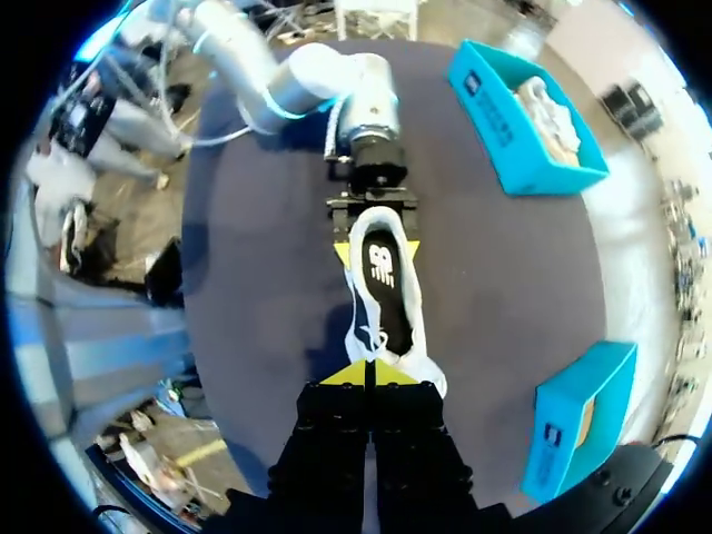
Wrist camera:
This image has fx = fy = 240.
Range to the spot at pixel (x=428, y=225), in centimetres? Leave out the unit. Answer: 37.8
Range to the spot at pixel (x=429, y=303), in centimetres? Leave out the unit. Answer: 36.3
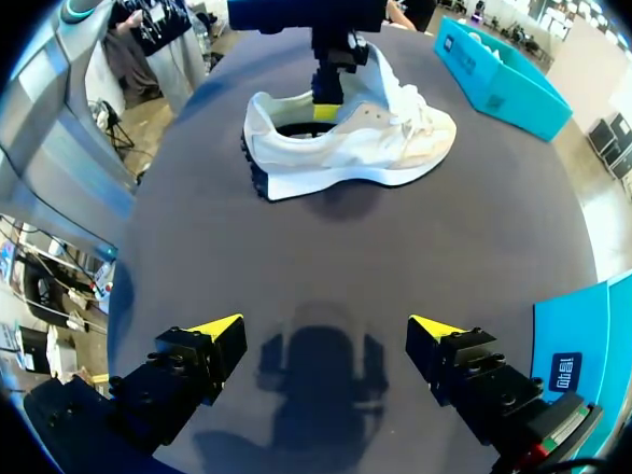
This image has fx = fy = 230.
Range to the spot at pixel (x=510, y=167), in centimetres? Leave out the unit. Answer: 29.1
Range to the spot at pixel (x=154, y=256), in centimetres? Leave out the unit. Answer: 25.7
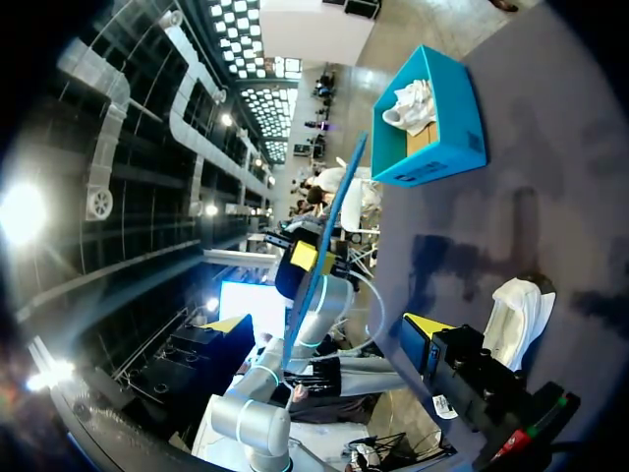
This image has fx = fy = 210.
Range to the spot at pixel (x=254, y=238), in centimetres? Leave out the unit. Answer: 720.5
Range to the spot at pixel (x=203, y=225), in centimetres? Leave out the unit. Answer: 602.6
